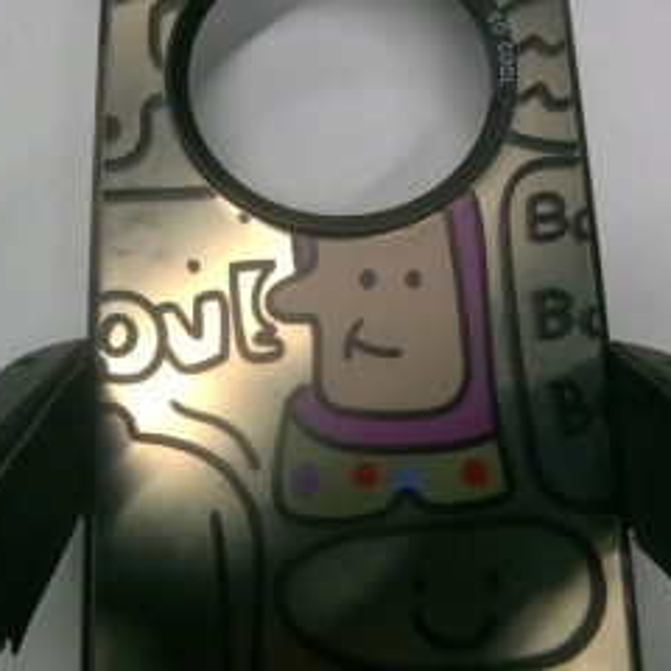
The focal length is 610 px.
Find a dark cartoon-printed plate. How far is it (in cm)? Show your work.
Pixel: (356, 518)
Edge pixels: (96, 335), (602, 335)
Apparent size = 602 - 96 = 506 px
Physical size ≈ 7.0 cm
Distance from the camera = focal length · physical size / apparent size = 610 · 7.0 / 506 = 8.4 cm
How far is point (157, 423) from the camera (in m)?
0.082
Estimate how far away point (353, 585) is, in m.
0.077
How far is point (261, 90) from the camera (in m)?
0.123
